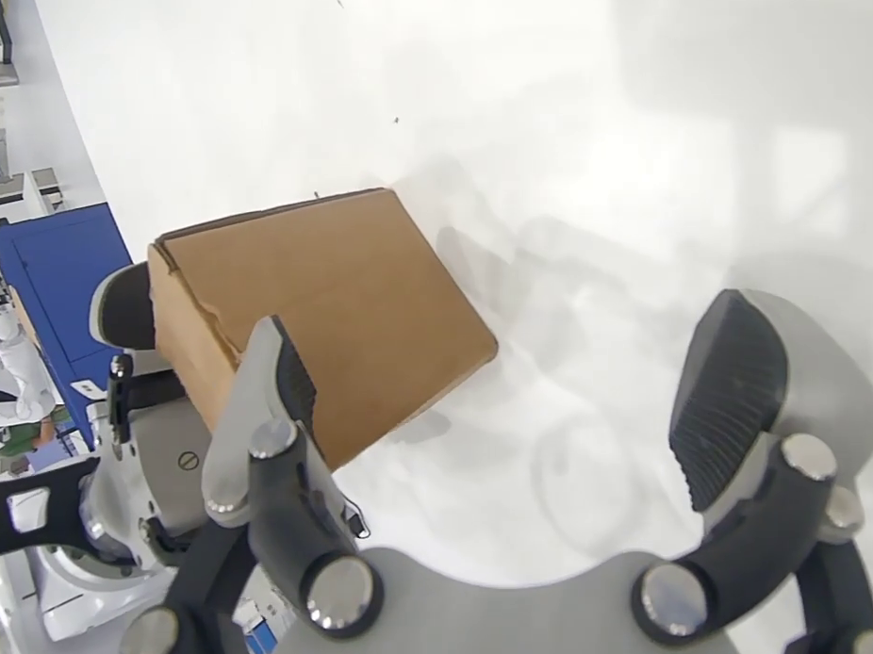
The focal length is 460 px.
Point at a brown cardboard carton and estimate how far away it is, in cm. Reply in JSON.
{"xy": [380, 325], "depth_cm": 14.3}
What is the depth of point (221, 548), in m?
0.072
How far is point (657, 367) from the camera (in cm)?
13.1
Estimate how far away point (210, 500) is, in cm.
7.5
